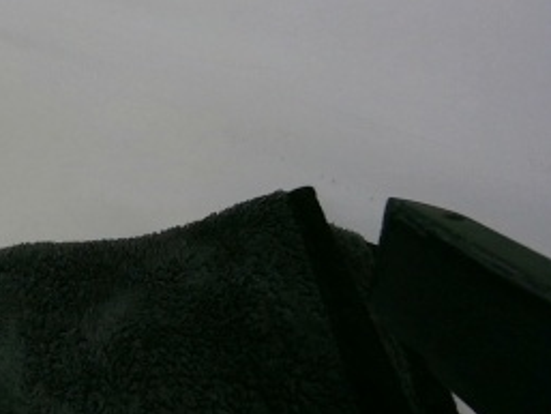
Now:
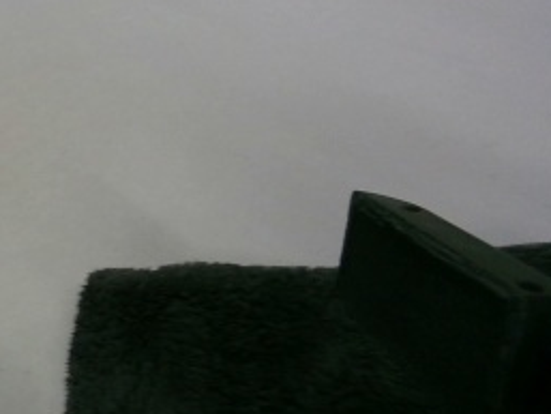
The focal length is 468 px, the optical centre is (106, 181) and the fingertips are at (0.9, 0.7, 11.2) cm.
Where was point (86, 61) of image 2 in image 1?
out of view
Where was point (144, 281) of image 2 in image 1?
out of view
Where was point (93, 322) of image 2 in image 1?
out of view
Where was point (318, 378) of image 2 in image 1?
[107, 320]
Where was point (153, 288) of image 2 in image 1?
out of view
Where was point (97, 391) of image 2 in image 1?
out of view
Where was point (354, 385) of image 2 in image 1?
[132, 320]
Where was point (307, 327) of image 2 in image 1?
[102, 282]
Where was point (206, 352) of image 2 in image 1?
[20, 308]
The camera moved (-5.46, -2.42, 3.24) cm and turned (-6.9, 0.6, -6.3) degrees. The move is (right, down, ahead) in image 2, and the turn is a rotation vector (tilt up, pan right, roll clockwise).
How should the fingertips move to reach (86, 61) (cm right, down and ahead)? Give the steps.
In image 1: out of view, so can't triangulate
Depth by eye ≈ 22.0 cm
Right of the camera = (x - centre x) × depth / focal length = (86 - 106) × 22.0 / 468 = -0.9 cm
Down from the camera = (y - centre y) × depth / focal length = (61 - 181) × 22.0 / 468 = -5.6 cm
Offset = (right, down, depth) - fingertips = (-0.9, -5.6, 22.0) - (0.9, 0.7, 11.2) = (-1.8, -6.3, 10.8) cm
Between the fingers? no
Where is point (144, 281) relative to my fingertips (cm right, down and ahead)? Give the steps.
In image 1: out of view, so can't triangulate
Depth by eye ≈ 13.2 cm
Right of the camera = (x - centre x) × depth / focal length = (144 - 106) × 13.2 / 468 = 1.1 cm
Down from the camera = (y - centre y) × depth / focal length = (281 - 181) × 13.2 / 468 = 2.8 cm
Offset = (right, down, depth) - fingertips = (1.1, 2.8, 13.2) - (0.9, 0.7, 11.2) = (0.2, 2.1, 2.0) cm
Between the fingers? no
